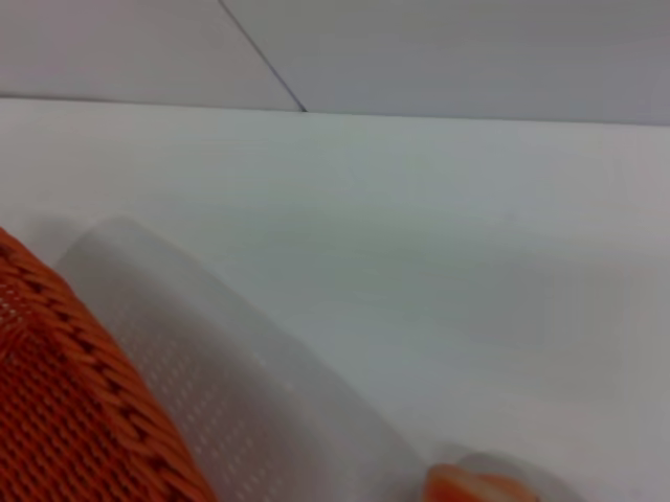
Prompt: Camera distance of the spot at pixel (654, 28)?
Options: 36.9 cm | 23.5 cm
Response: 23.5 cm

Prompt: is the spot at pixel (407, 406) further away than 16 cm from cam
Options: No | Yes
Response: Yes

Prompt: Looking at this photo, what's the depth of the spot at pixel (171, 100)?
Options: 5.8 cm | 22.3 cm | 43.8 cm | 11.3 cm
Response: 43.8 cm

